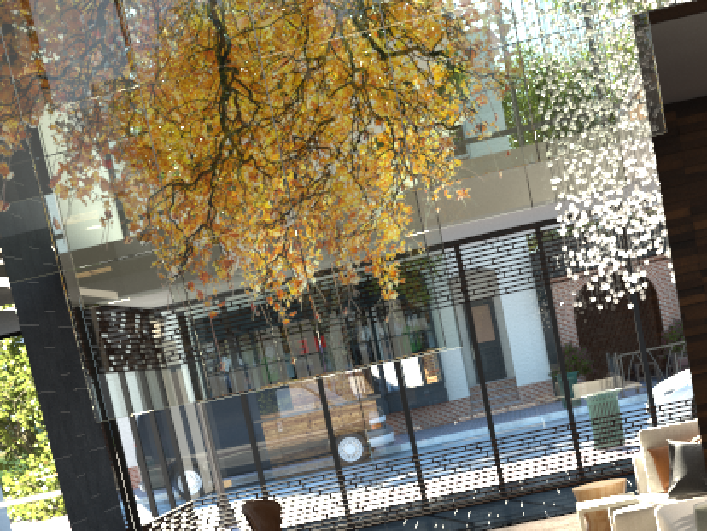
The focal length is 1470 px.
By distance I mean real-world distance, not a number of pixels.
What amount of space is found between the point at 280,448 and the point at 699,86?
3.71 metres

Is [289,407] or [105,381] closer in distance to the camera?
[105,381]

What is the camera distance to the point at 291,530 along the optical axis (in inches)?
255

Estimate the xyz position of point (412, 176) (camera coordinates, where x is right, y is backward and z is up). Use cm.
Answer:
(21, -558, 30)

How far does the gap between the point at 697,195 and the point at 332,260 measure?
4265 millimetres

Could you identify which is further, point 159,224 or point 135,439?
point 135,439

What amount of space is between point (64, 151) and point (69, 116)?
0.12 meters

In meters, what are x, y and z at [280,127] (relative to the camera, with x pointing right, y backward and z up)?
(-0.26, -5.64, 0.47)

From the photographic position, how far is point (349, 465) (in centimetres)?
647

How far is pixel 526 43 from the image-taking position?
556 cm

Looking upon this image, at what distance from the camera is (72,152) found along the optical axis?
225 inches

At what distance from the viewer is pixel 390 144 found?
5.60 meters

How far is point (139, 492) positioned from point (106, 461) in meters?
0.20

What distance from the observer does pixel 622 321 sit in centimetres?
638

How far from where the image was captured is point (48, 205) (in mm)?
5719

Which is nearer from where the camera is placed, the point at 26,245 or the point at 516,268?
the point at 26,245

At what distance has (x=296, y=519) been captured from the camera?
21.3 ft

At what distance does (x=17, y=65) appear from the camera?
5.75 meters

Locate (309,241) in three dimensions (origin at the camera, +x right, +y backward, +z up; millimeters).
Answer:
(-159, -5606, 75)

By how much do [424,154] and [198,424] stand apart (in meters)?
1.72

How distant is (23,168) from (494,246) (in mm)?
1966
